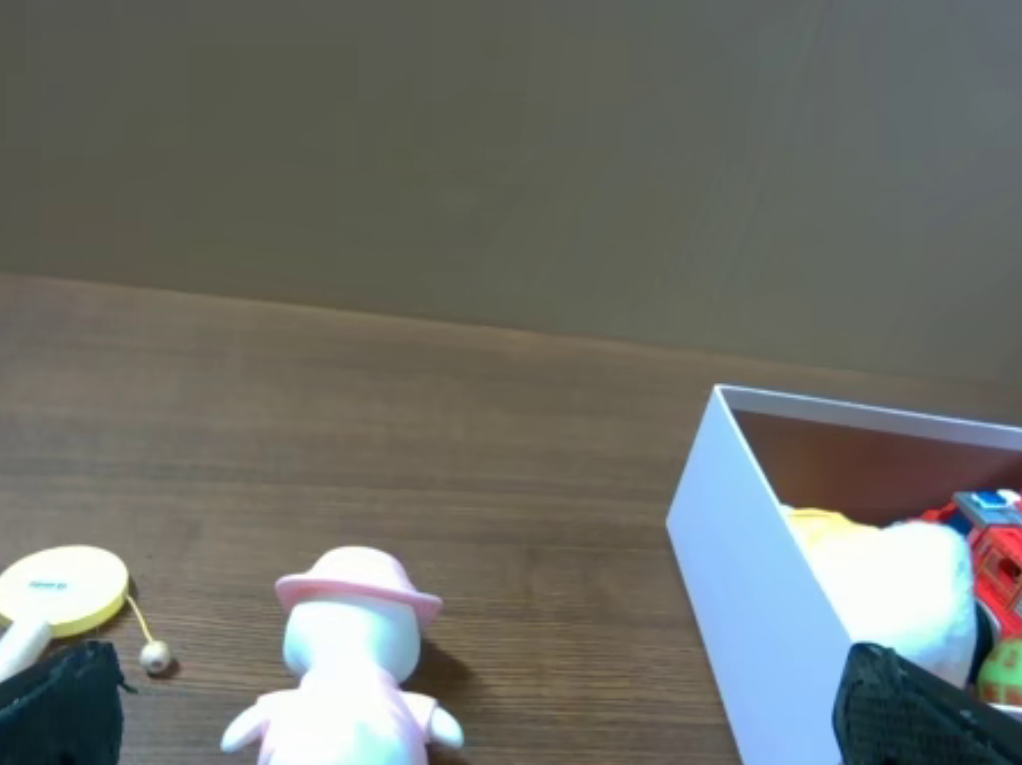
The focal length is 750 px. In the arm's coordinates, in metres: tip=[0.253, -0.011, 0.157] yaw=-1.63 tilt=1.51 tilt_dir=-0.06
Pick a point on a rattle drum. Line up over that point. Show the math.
Rattle drum: pixel (58, 591)
Where the gripper would land: below the picture
Gap right in the picture: about -0.152 m
Gap up in the picture: about 0.162 m
Picture right, in the arm's axes = (cos(yaw), sin(yaw)) = (cos(-1.63), sin(-1.63)) = (-0.059, -0.998)
Picture up, in the arm's axes = (-sin(yaw), cos(yaw)) = (0.998, -0.059)
Move = gap right * picture right + gap up * picture up = -0.152 * (-0.059, -0.998) + 0.162 * (0.998, -0.059) = (0.171, 0.142) m
Target = tip + move = (0.253, -0.011) + (0.171, 0.142) = (0.424, 0.131) m
Length of the move = sqrt(0.171^2 + 0.142^2) = 0.222 m
Lined up already (within 0.02 m)? 0.222 >= 0.02, so no
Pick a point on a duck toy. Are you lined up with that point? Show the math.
Duck toy: pixel (350, 704)
Where the gripper would land: below the picture
Gap right in the picture: about -0.024 m
Gap up in the picture: about 0.099 m
Picture right, in the arm's axes = (cos(yaw), sin(yaw)) = (cos(-1.63), sin(-1.63)) = (-0.059, -0.998)
Picture up, in the arm's axes = (-sin(yaw), cos(yaw)) = (0.998, -0.059)
Move = gap right * picture right + gap up * picture up = -0.024 * (-0.059, -0.998) + 0.099 * (0.998, -0.059) = (0.100, 0.018) m
Target = tip + move = (0.253, -0.011) + (0.100, 0.018) = (0.353, 0.007) m
Length of the move = sqrt(0.100^2 + 0.018^2) = 0.102 m
Lined up (within 0.02 m)? 0.102 >= 0.02, so no
